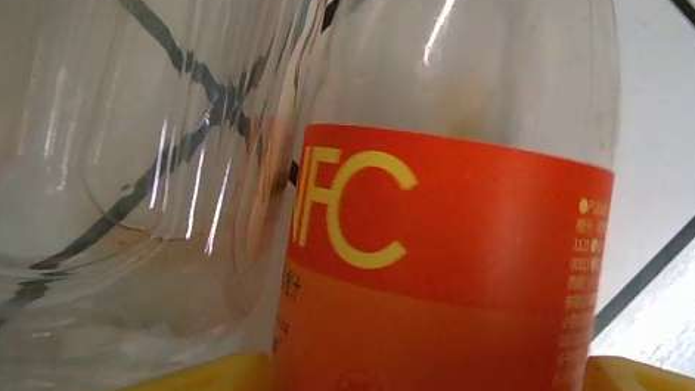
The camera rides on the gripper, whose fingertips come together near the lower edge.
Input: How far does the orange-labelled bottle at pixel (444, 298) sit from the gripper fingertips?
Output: 2.2 centimetres
